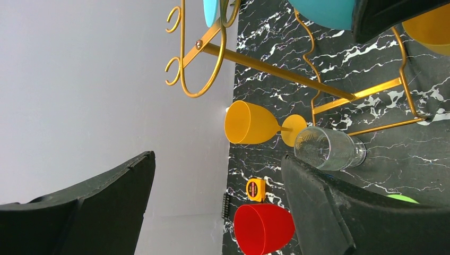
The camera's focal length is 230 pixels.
Lateral shift needed to align the end effector with the gold rack at x=204, y=46?
Answer: left 1.4 centimetres
Tell me how far into the scene the gold rack at x=204, y=46 sits, measured from the camera.
A) 40.1 centimetres
B) 21.9 centimetres
Answer: B
